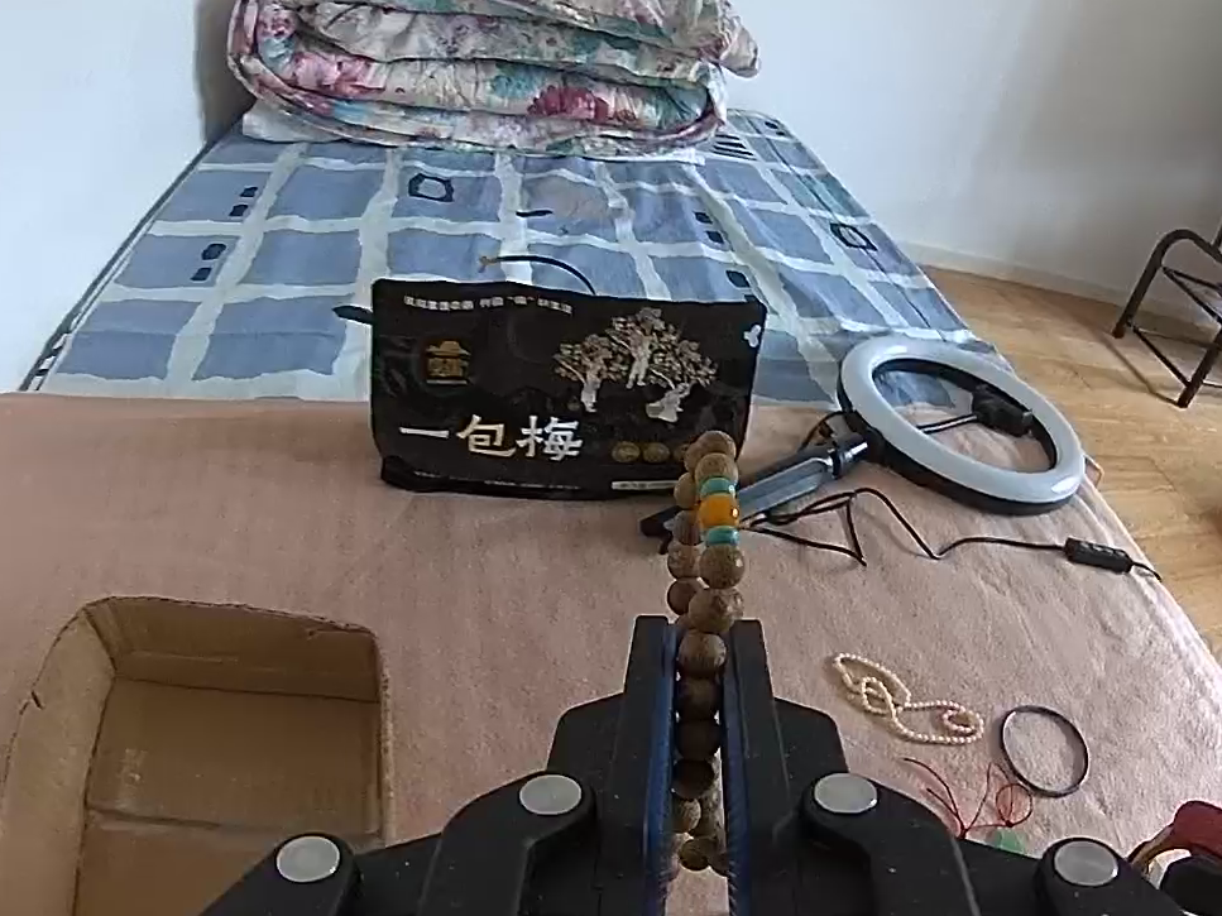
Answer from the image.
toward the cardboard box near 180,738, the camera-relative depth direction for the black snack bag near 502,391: closer
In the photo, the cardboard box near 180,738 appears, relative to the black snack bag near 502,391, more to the left.
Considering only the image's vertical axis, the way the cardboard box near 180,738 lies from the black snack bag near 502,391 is down.
